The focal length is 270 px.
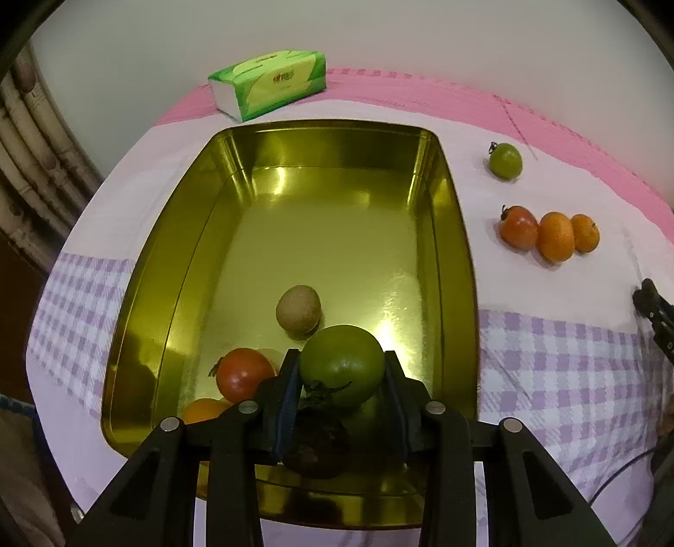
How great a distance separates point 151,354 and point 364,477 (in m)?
0.141

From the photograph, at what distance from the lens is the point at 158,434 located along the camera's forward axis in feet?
0.178

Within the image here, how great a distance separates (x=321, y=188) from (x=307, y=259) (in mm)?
66

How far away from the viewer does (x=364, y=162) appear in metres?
0.202

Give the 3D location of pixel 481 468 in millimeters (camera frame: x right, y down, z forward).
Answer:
(80, 107, 100)

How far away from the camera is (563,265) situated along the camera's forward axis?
0.163 m

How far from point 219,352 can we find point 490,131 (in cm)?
36.3

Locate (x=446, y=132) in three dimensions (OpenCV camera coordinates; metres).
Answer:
(0.119, -0.158, 0.246)

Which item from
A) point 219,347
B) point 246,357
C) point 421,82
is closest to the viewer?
point 246,357

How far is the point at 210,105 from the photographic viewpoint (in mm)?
317

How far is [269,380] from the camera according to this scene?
0.307ft

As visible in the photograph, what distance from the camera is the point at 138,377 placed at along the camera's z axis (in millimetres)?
112

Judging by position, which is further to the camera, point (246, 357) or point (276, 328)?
point (276, 328)

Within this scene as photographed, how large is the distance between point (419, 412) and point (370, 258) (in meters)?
0.109

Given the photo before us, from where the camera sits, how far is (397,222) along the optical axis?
181 millimetres

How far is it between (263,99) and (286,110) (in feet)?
0.107

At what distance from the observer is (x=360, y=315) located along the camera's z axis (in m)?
0.150

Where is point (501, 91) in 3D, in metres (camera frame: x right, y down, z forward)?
(0.275, -0.314, 0.304)

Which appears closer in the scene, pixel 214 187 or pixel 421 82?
pixel 214 187

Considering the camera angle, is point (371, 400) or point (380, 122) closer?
point (371, 400)

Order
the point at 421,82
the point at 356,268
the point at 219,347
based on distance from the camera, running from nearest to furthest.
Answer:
the point at 219,347
the point at 356,268
the point at 421,82

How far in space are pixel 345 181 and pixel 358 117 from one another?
117 millimetres

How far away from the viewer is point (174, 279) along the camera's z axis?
15.2 centimetres
